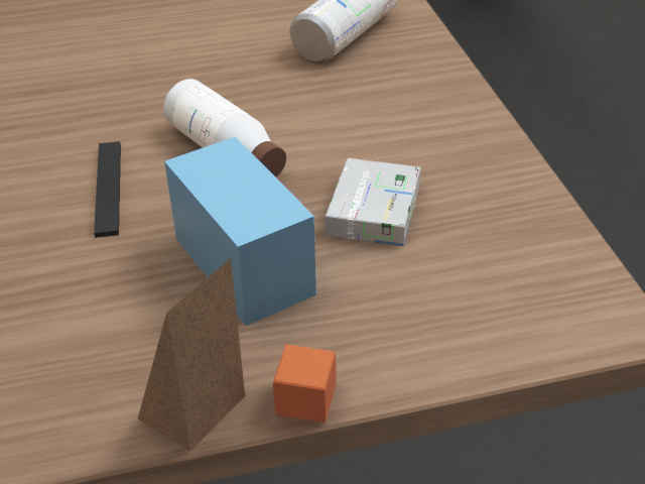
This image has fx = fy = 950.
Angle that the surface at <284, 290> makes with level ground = 90°
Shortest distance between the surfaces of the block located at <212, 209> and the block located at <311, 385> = 6 cm
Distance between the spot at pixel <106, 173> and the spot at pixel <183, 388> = 31 cm
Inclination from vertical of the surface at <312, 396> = 0°
